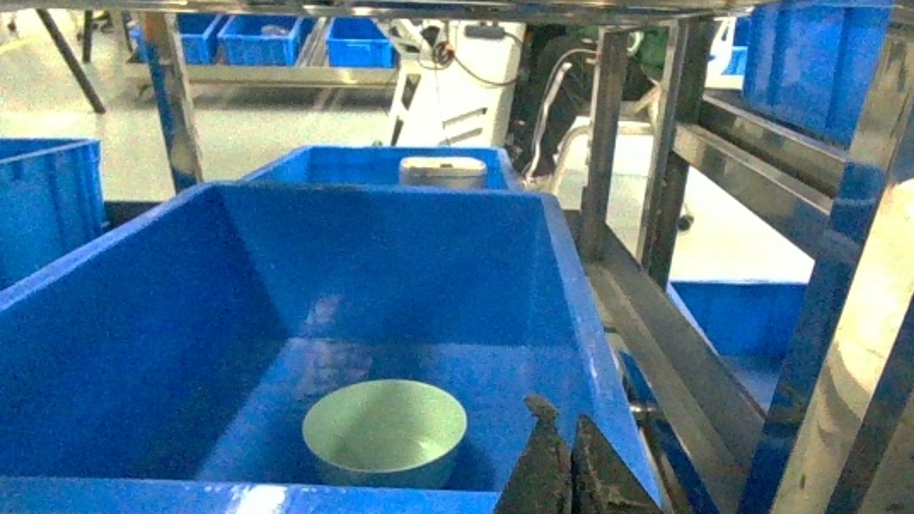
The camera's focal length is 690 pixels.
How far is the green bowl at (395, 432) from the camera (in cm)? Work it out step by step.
True size ≈ 11.8 cm
Edge pixels: (302, 430), (462, 435)
Size in pixels = √((462 − 302)² + (435 − 430)²) = 160 px
Depth = focal length × true size / size in pixels = 690 × 11.8 / 160 = 50.9 cm
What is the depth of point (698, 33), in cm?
92.4
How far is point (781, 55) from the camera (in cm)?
95.9
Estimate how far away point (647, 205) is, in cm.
106.0
